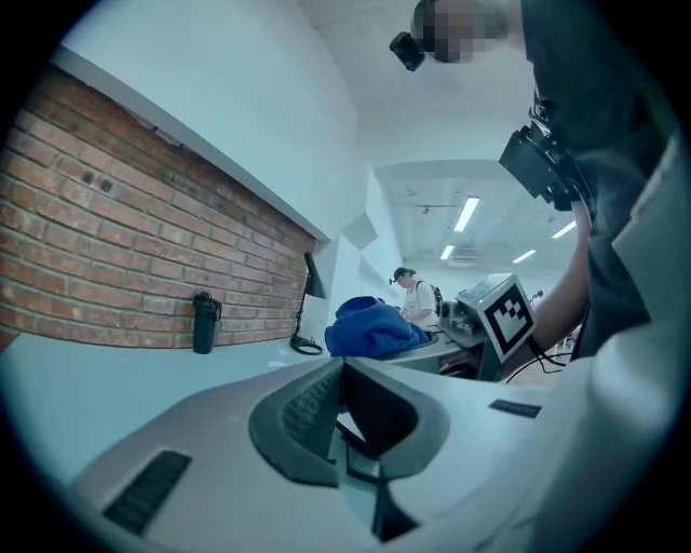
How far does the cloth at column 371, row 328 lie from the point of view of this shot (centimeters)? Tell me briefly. Roughly 16.2 centimeters from the viewpoint.
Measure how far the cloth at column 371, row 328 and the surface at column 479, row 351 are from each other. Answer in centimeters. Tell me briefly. Around 11.1 centimeters, point to point.
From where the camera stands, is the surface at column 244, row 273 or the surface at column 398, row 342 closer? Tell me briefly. Closer: the surface at column 398, row 342
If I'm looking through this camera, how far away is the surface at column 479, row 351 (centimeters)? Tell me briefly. Approximately 12.3 centimeters.
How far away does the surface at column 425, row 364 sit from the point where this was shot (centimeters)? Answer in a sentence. That's 13.7 centimeters.
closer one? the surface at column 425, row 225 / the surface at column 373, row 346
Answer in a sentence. The surface at column 373, row 346 is nearer.
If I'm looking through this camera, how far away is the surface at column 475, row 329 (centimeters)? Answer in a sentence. Its depth is about 13.5 centimeters.
